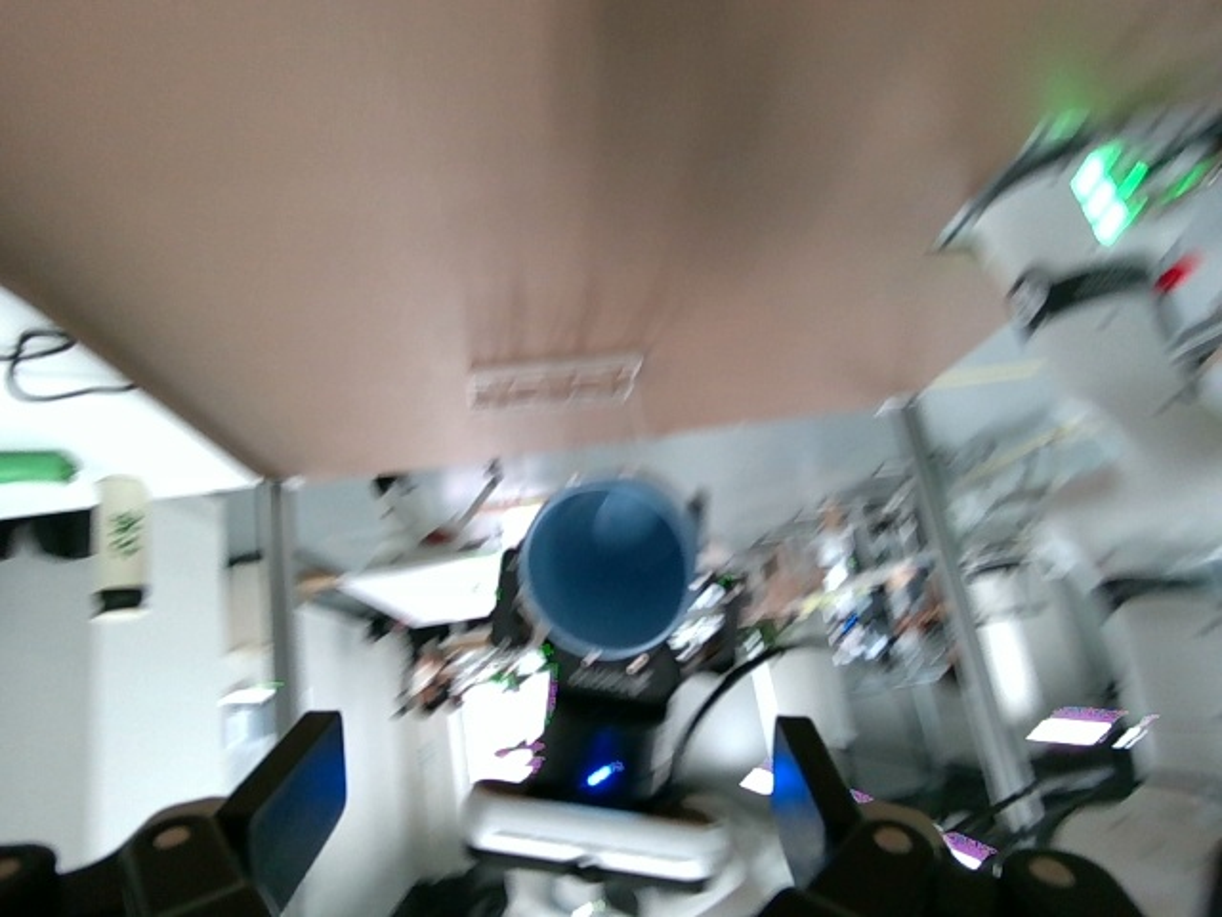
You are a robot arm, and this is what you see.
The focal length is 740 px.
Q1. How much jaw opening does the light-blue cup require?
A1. For the light-blue cup, the width is 3.2 in.

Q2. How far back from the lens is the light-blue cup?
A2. Seen from the camera, the light-blue cup lies at a depth of 14.2 in.

